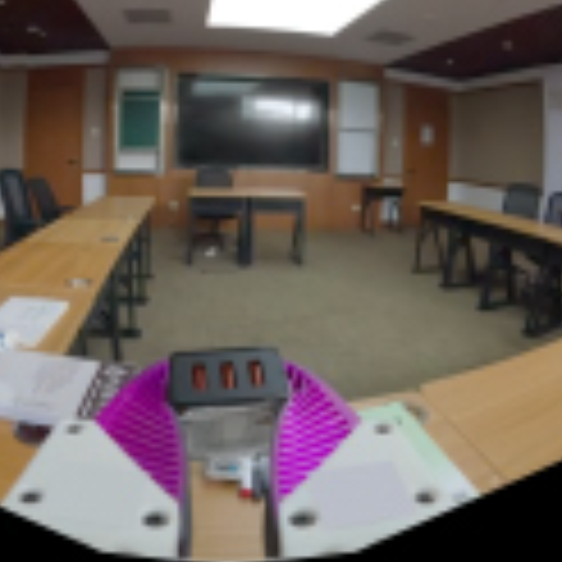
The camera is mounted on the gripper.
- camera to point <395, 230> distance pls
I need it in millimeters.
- 6574 millimeters
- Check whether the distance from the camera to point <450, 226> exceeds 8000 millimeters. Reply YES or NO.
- NO
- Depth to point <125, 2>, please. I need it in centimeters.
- 297.4 centimeters
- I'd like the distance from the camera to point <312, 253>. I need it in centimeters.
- 494.6 centimeters
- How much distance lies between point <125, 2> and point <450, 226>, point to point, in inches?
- 152.6 inches
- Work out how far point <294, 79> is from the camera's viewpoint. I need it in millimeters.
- 5486 millimeters
